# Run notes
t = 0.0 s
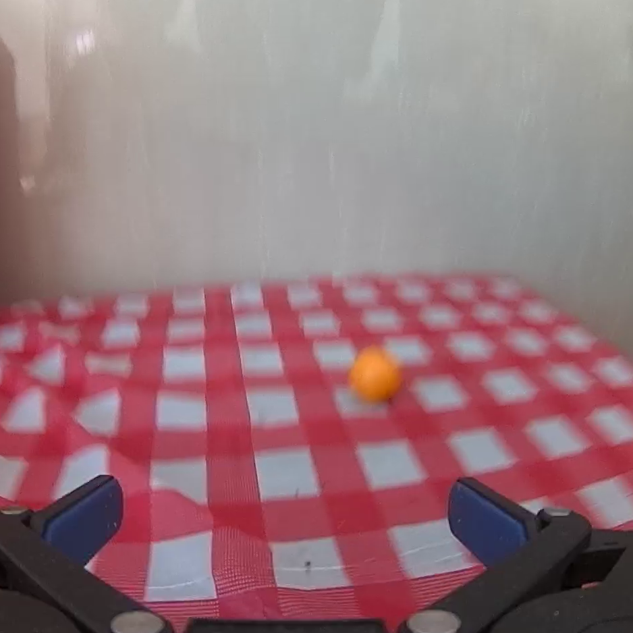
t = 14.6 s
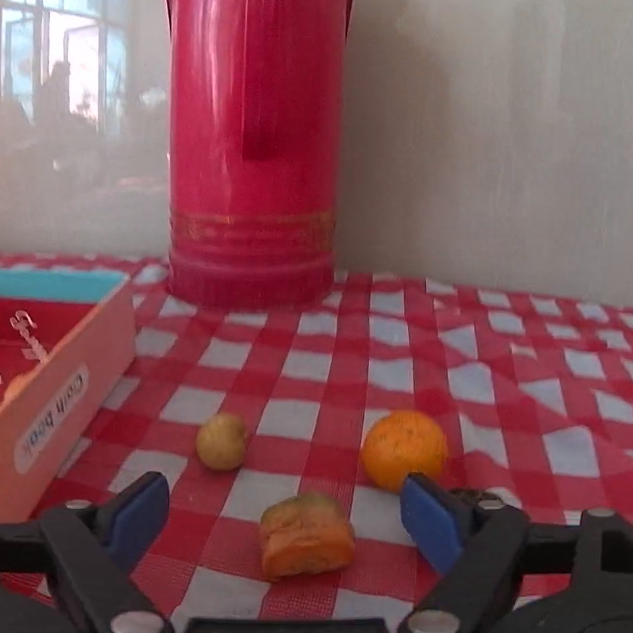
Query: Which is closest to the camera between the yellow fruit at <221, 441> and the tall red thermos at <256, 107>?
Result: the yellow fruit
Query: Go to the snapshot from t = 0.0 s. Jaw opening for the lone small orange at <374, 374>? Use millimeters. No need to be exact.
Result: around 34 millimetres
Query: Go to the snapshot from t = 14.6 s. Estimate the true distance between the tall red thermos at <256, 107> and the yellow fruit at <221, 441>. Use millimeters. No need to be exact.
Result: around 225 millimetres
